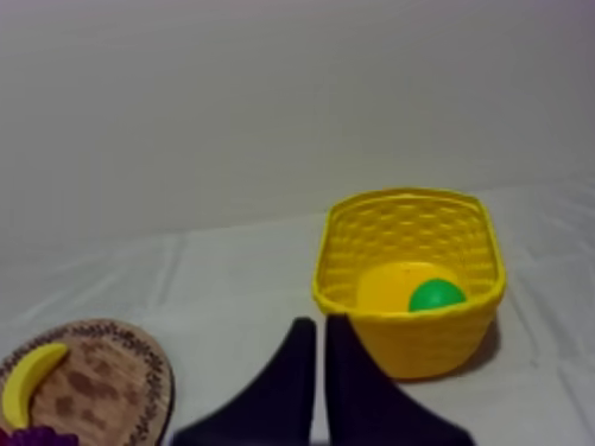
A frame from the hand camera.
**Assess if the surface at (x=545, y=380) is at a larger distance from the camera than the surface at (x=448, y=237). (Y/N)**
N

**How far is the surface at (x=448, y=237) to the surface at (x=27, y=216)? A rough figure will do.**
714mm

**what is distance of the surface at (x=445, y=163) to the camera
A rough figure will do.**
693mm

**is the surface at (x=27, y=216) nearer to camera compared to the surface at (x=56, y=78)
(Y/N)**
N

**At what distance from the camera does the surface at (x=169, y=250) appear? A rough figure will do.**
713mm

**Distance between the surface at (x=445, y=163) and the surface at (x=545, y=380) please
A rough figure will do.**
396mm

